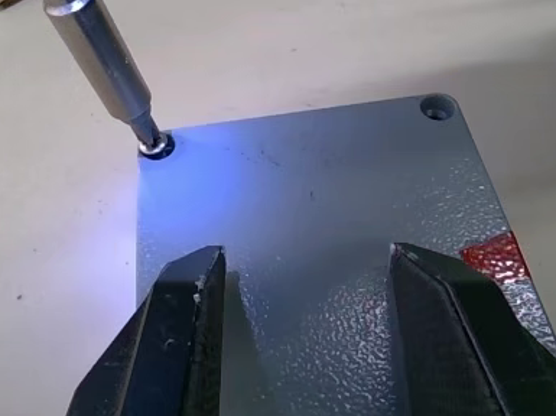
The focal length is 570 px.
Q: Estimate the camera's range to the point at (275, 5).
[A] 45.8 centimetres
[B] 90.5 centimetres
[C] 178.7 centimetres
[D] 23.2 centimetres
A: [D]
Q: What's the distance to the point at (230, 100) from the camera position?
[A] 3.4 centimetres
[B] 11.2 centimetres
[C] 20.4 centimetres
[D] 6.2 centimetres
A: [C]
Q: Along the viewing direction, how far away is the point at (376, 104)?
[A] 24.6 centimetres
[B] 12.3 centimetres
[C] 6.1 centimetres
[D] 3.0 centimetres
A: [B]
Q: The lid near (325, 278) is how far from the point at (376, 104)?
[A] 2.3 centimetres
[B] 4.2 centimetres
A: [B]
Q: Which is nearer to us in this shot, the point at (175, 347) or the point at (348, 148)?
[A] the point at (175, 347)
[B] the point at (348, 148)
A: [A]
Q: What distance separates the lid near (325, 278) from the camera?
[A] 5.6 centimetres
[B] 10.3 centimetres
[C] 3.0 centimetres
[D] 1.6 centimetres
A: [B]
Q: Please compute the straight-line distance between the point at (348, 148) and the point at (230, 100).
[A] 9.6 centimetres
[B] 18.9 centimetres
[C] 37.2 centimetres
A: [A]
